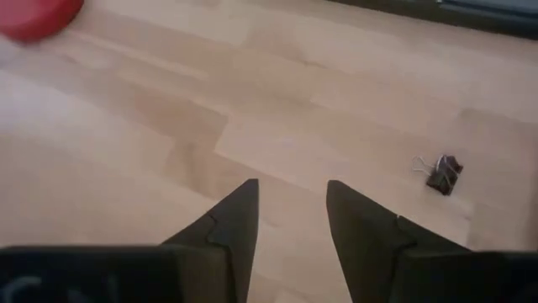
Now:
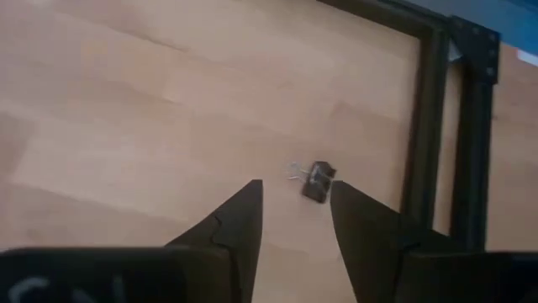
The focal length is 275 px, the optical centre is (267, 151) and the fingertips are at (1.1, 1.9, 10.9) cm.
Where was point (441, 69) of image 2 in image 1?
out of view
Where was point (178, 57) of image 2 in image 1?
[327, 74]
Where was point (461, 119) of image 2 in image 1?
out of view
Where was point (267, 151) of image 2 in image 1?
[395, 147]
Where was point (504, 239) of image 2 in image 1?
out of view
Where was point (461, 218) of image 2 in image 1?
out of view
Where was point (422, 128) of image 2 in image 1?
out of view
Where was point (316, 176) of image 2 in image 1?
[441, 170]
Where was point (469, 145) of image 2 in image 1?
out of view
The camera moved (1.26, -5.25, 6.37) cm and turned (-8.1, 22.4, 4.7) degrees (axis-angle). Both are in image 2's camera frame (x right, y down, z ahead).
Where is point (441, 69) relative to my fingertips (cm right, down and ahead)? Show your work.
Match in image 1: out of view, so can't triangulate
Depth ≈ 27.4 cm
Right of the camera ≈ 17.6 cm
Down from the camera ≈ -8.3 cm
From the fingertips = (right, down, depth) - fingertips = (17.6, -8.3, 27.4) - (1.1, 1.9, 10.9) = (16.5, -10.2, 16.5) cm
Between the fingers? no
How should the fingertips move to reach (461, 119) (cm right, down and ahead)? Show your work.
Match in image 1: out of view, so can't triangulate
Depth ≈ 27.2 cm
Right of the camera ≈ 19.5 cm
Down from the camera ≈ -3.2 cm
From the fingertips = (right, down, depth) - fingertips = (19.5, -3.2, 27.2) - (1.1, 1.9, 10.9) = (18.4, -5.1, 16.3) cm
Between the fingers? no
